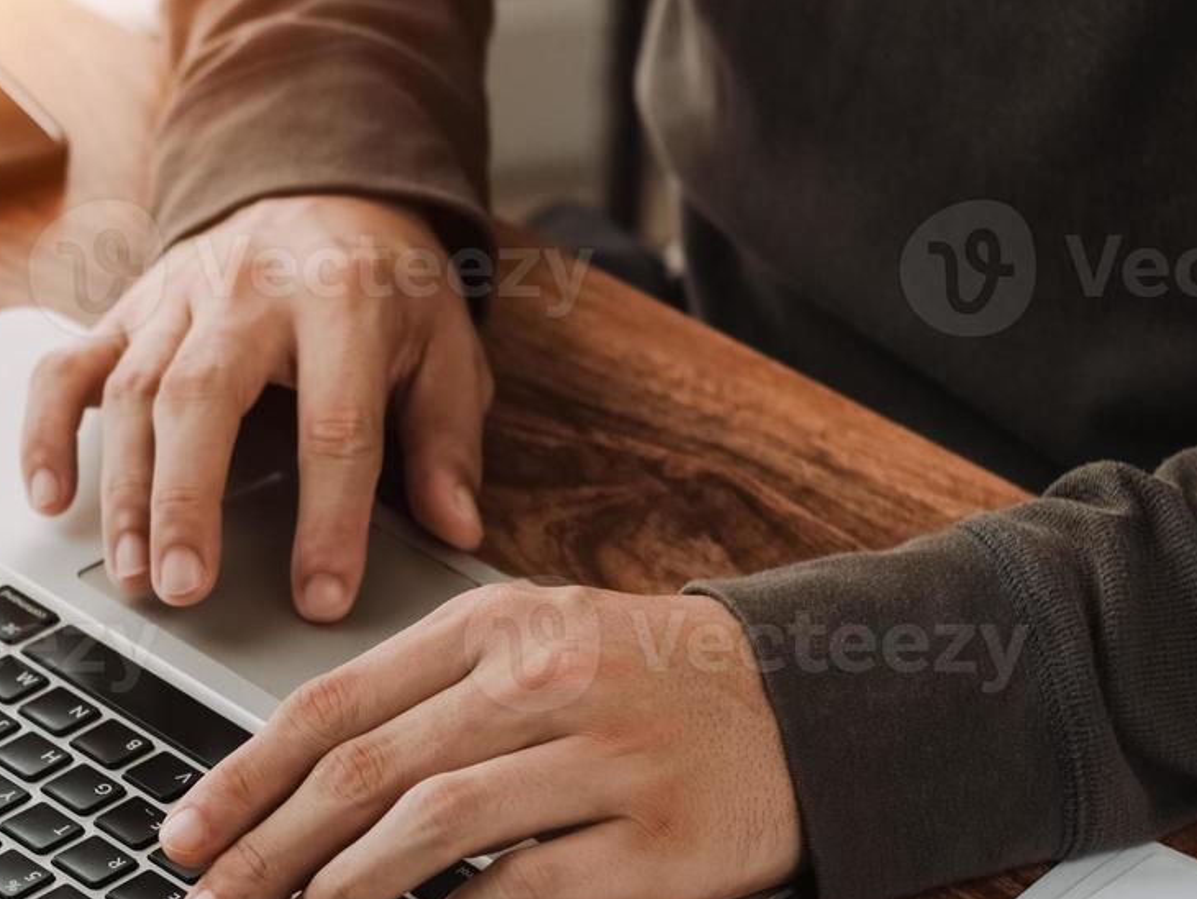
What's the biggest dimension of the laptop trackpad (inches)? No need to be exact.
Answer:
4
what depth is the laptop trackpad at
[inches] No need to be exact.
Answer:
40
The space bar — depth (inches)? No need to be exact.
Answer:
38
